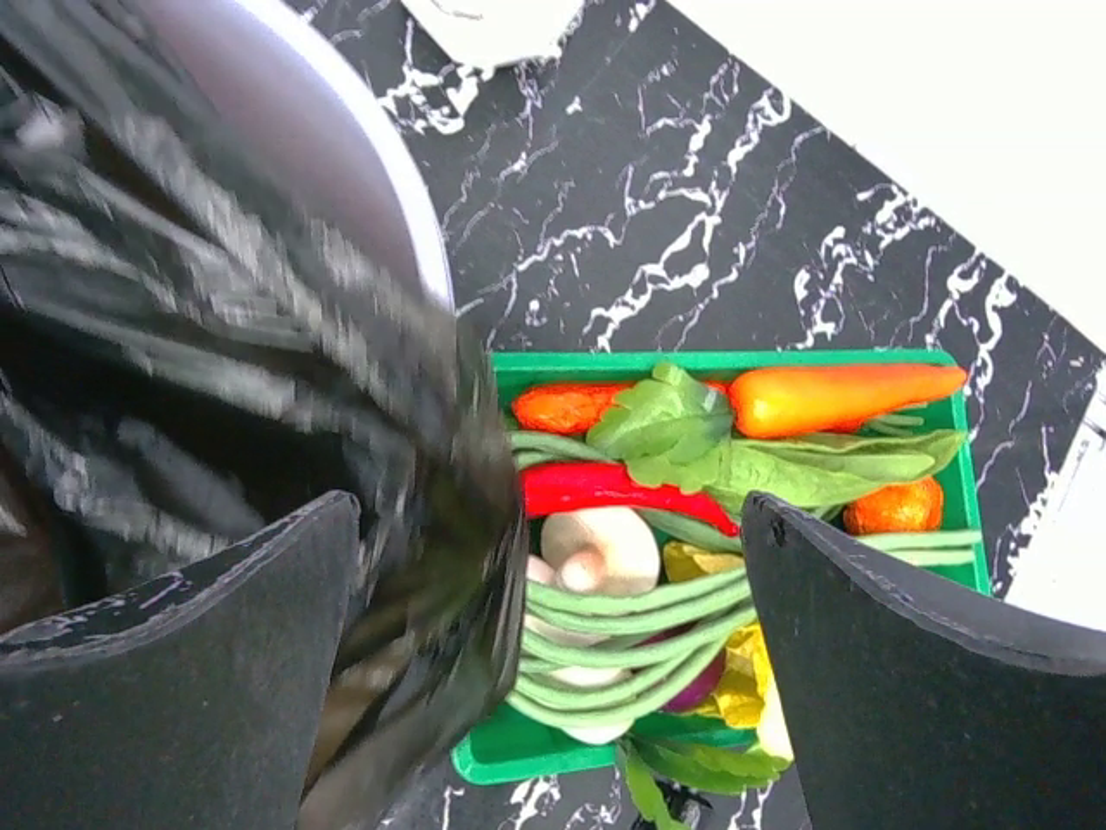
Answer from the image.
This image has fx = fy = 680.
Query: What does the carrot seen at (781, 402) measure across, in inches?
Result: 1.5
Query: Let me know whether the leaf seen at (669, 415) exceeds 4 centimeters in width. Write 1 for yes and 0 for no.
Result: 1
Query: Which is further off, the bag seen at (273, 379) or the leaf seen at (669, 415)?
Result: leaf
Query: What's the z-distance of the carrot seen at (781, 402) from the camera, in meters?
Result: 0.429
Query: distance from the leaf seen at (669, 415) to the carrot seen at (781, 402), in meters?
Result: 0.071
